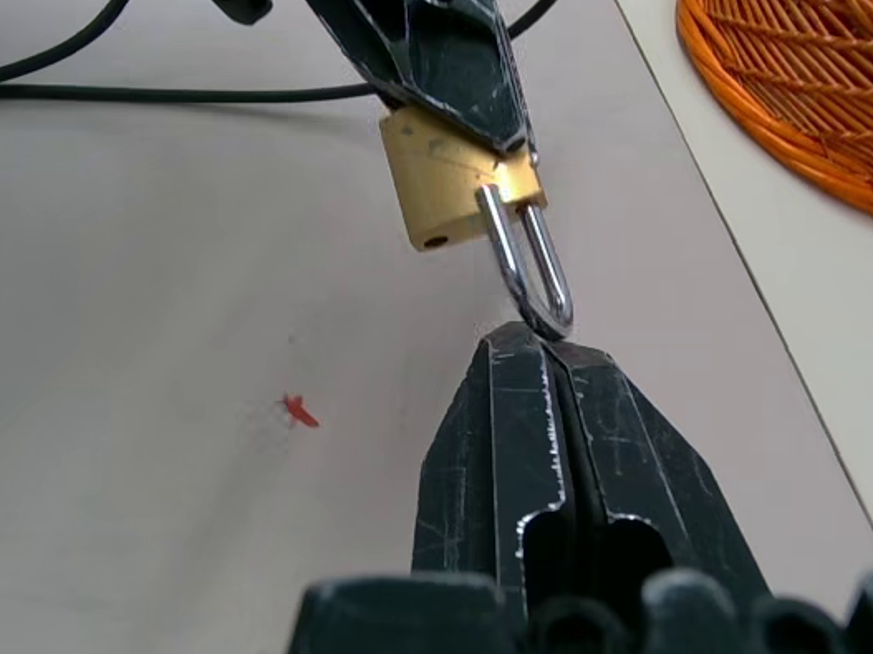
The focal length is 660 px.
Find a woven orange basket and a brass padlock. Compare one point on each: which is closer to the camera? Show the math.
Woven orange basket: at (867, 47), depth ≈ 35.1 cm
Brass padlock: at (439, 168), depth ≈ 9.5 cm
Compare the depths: 9.5 < 35.1
Closer to the camera: brass padlock
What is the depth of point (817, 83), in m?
0.357
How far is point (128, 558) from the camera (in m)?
0.184
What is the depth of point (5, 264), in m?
0.221
